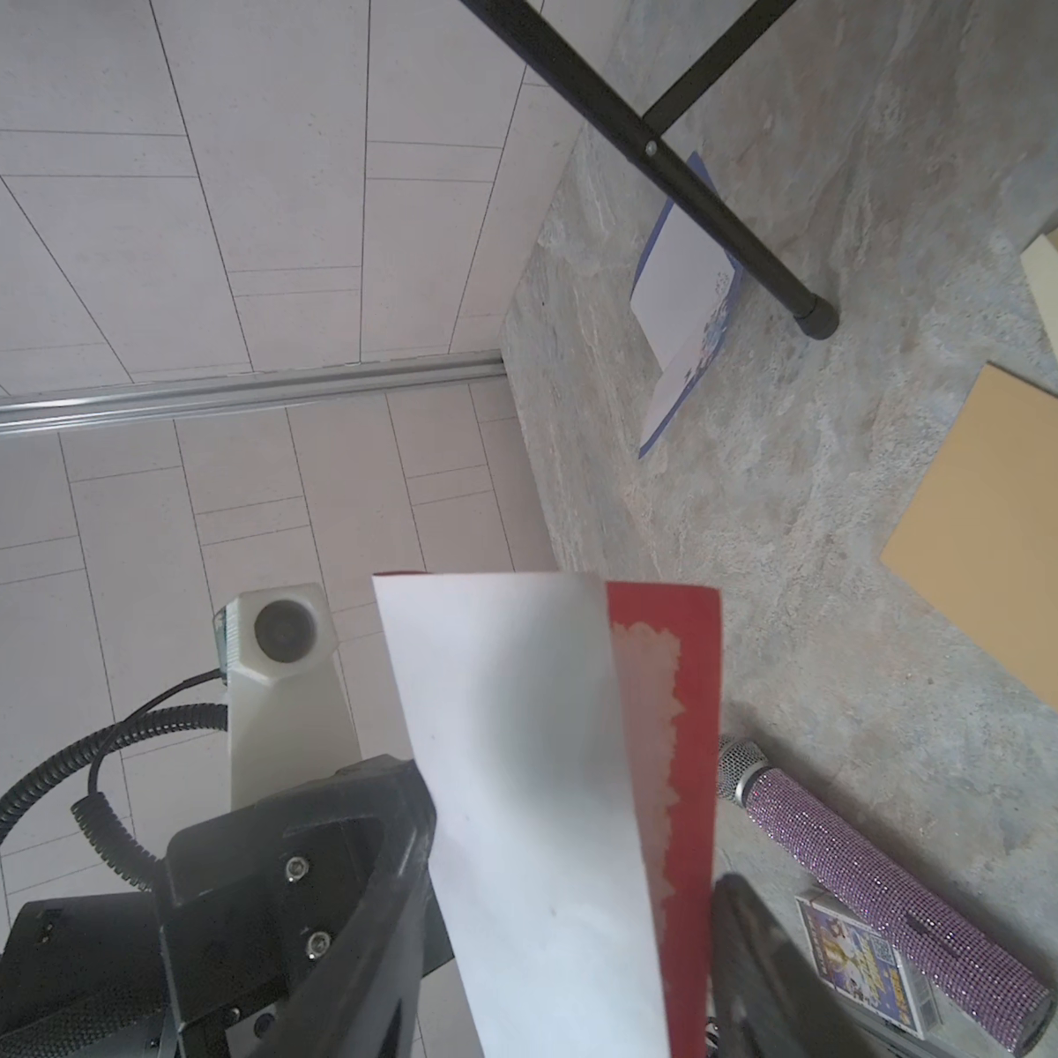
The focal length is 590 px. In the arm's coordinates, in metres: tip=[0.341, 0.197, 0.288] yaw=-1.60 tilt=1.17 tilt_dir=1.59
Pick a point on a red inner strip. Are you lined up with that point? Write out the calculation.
Red inner strip: pixel (685, 733)
Going straight down, the gripper lands at: (567, 896)
Offset right in the image: about 0.001 m
Offset up in the image: about 0.027 m
Image right, in the arm's axes = (cos(yaw), sin(yaw)) = (cos(-1.60), sin(-1.60)) = (-0.029, -1.000)
Image up, in the arm's axes = (-sin(yaw), cos(yaw)) = (1.000, -0.029)
Move = offset right * image right + offset up * image up = 0.001 * (-0.029, -1.000) + 0.027 * (1.000, -0.029) = (0.027, -0.002) m
Target = tip + move = (0.341, 0.197) + (0.027, -0.002) = (0.368, 0.195) m
Length of the move = sqrt(0.027^2 + (-0.002)^2) = 0.027 m
Lined up (within 0.02 m)? 0.027 >= 0.02, so no
